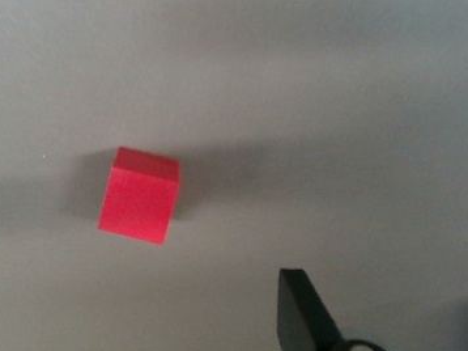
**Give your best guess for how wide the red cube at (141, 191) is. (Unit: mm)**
Side to side, the width of the red cube at (141, 191) is about 35 mm.

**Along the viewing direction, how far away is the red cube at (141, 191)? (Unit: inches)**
The red cube at (141, 191) has a depth from the camera of 10.0 in.

